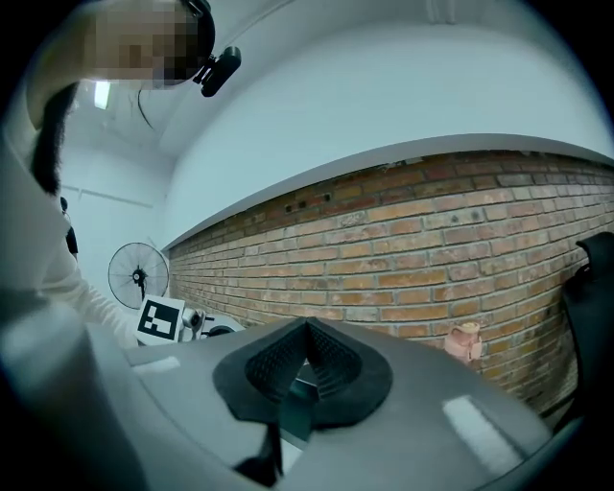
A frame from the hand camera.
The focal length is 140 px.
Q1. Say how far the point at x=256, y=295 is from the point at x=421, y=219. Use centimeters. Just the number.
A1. 83.0

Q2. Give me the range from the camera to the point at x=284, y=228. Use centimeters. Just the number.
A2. 69.5

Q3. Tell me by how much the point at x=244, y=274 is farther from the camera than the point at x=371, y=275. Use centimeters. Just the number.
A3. 32.4

